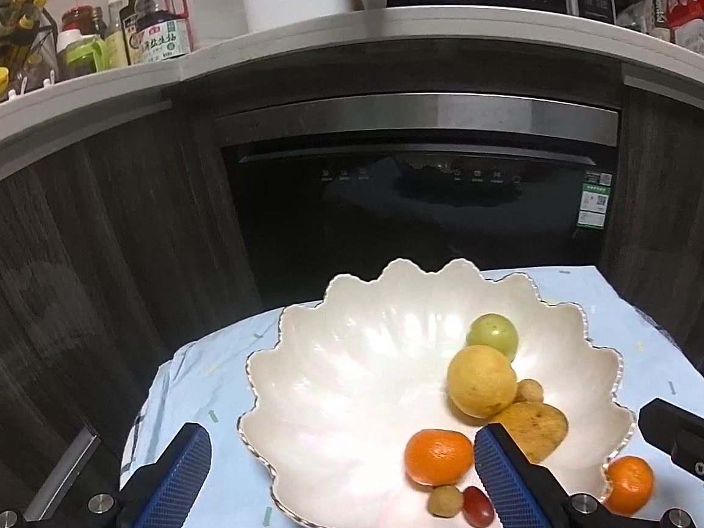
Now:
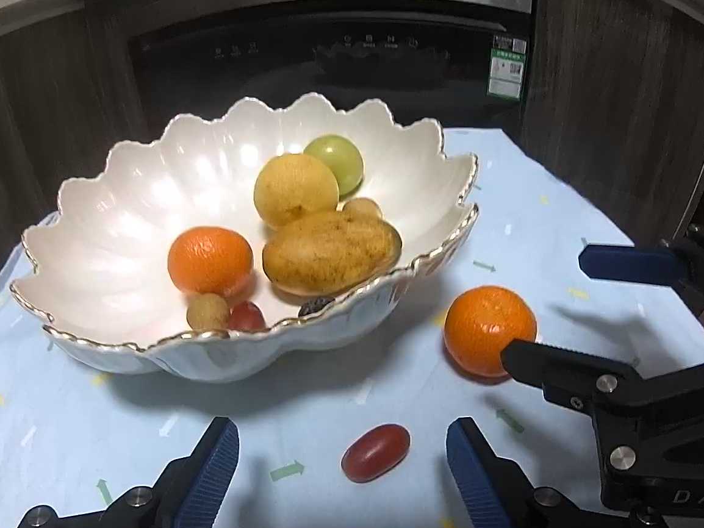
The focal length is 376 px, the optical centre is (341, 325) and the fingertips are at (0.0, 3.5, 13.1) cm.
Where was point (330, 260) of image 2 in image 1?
[533, 454]
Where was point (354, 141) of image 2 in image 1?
[511, 319]
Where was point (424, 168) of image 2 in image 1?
[569, 348]
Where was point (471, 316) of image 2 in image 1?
[621, 484]
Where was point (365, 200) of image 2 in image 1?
[532, 382]
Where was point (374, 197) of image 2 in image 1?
[535, 376]
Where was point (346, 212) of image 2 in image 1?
[528, 402]
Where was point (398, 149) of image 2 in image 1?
[543, 325]
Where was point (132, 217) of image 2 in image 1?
[322, 391]
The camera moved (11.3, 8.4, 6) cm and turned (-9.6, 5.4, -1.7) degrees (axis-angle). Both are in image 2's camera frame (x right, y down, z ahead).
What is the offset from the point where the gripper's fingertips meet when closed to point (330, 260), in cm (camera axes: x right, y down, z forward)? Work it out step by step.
Match in image 1: (533, 454)
Lens distortion: too large to triangulate
Depth: about 18.3 cm
Right of the camera = (x - centre x) * depth / focal length = (330 - 341) * 18.3 / 376 = -0.5 cm
Down from the camera = (y - centre y) * depth / focal length = (260 - 325) * 18.3 / 376 = -3.2 cm
Offset = (right, down, depth) - fingertips = (-0.5, -3.2, 18.3) - (0.0, 3.5, 13.1) = (-0.5, -6.7, 5.2) cm
Would closing now pinch that exact spot? no
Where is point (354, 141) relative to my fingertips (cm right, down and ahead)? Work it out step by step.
Match in image 1: (511, 319)
Lens distortion: too large to triangulate
Depth: about 27.6 cm
Right of the camera: about 1.1 cm
Down from the camera: about -14.9 cm
Offset = (right, down, depth) - fingertips = (1.1, -14.9, 27.6) - (0.0, 3.5, 13.1) = (1.1, -18.4, 14.5) cm
Would closing now pinch that exact spot? no
